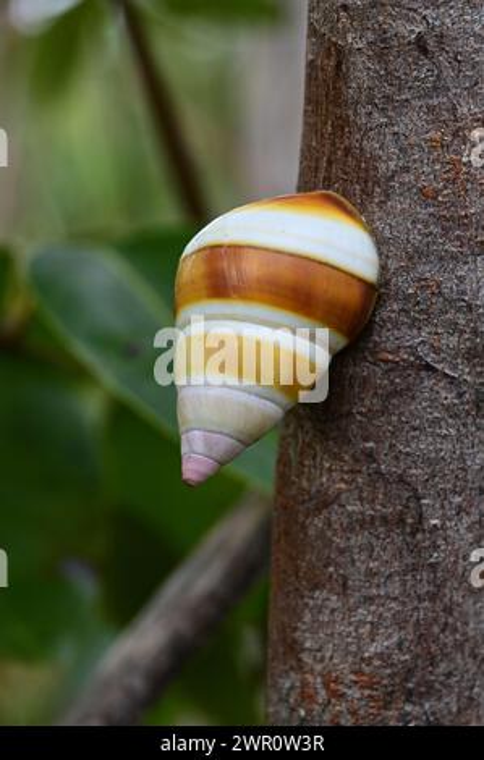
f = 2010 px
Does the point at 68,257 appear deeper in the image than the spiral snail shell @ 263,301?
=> Yes
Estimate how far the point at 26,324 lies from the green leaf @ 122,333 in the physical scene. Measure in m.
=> Around 0.069 m
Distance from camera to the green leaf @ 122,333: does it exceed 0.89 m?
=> No
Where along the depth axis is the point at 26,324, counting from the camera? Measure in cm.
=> Around 51.9 cm
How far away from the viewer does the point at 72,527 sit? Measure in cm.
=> Around 52.1 cm
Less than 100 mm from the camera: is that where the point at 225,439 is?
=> No
